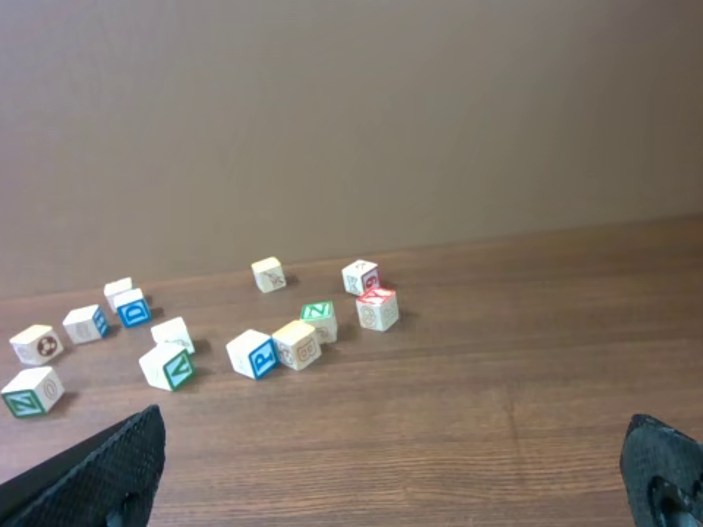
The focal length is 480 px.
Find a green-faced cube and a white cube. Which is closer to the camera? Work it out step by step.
Green-faced cube: at (166, 363), depth ≈ 41.9 cm
White cube: at (35, 343), depth ≈ 49.4 cm
Comparison: 41.9 < 49.4
Closer: green-faced cube
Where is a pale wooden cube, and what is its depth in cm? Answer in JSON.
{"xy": [32, 393], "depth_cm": 41.2}
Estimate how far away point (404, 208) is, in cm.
61.9
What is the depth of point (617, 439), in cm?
31.1
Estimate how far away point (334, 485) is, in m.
0.311
